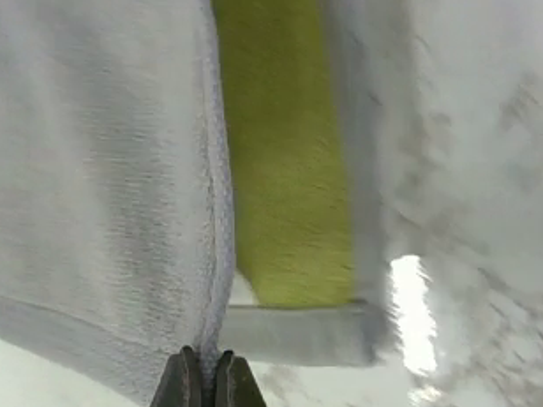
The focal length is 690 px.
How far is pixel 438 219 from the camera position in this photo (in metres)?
0.176

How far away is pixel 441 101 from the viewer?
0.169 metres

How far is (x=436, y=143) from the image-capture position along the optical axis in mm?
172

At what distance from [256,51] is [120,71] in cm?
4.7

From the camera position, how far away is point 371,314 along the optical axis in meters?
0.191

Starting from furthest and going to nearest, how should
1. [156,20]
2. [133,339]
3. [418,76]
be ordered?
1. [133,339]
2. [156,20]
3. [418,76]

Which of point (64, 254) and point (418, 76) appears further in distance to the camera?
point (64, 254)

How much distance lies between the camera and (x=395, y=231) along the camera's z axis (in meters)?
0.182

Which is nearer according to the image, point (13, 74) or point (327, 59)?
point (327, 59)

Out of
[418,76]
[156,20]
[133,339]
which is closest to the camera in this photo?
[418,76]

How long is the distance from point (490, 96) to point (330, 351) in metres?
0.083

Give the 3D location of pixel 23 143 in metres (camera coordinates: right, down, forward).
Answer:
(-0.086, -0.021, 0.236)

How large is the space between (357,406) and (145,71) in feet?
0.381

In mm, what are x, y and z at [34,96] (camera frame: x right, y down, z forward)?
(-79, -36, 228)

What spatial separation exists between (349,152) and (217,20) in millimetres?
50

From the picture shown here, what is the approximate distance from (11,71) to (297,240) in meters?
0.115

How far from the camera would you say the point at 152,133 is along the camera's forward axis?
0.207m

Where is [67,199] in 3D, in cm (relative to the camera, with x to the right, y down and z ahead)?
(-6.9, -0.1, 23.1)

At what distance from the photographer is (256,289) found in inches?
8.07

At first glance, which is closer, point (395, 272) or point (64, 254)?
point (395, 272)

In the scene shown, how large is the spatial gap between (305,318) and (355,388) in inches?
0.99

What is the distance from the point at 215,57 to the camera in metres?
0.190

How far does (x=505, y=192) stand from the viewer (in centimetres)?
16.7
